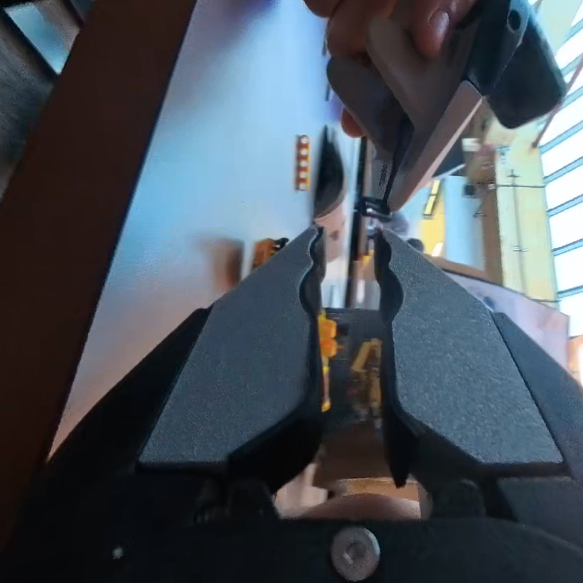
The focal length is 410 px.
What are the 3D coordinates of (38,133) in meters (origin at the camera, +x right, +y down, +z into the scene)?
(-0.063, -0.041, 0.114)

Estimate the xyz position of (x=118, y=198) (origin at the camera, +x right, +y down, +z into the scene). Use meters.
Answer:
(-0.040, -0.022, 0.105)

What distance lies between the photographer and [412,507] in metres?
0.104

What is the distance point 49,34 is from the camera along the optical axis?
34.42 inches

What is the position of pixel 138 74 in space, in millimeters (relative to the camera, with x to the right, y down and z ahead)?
(-40, -59, 117)

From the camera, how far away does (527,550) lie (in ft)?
0.158

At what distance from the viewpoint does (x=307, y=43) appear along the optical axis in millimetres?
289

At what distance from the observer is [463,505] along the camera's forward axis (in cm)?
5.6

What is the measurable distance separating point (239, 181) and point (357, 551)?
15.0 centimetres

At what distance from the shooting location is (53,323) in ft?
0.313

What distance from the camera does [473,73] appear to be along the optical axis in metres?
0.162

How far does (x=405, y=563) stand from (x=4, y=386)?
8.2 cm

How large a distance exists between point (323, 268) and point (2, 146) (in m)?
0.937

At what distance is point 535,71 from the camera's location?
0.744 feet

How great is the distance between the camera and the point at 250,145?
7.40 inches
